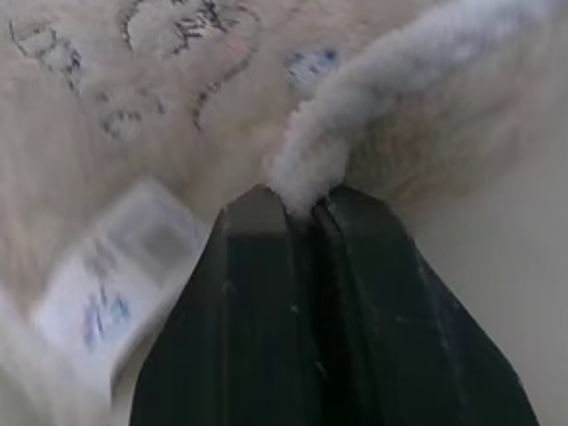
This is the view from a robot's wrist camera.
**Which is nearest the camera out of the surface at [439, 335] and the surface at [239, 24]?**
surface at [439, 335]

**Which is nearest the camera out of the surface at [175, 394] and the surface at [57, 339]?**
surface at [175, 394]

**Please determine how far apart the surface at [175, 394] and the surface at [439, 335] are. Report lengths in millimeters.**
23

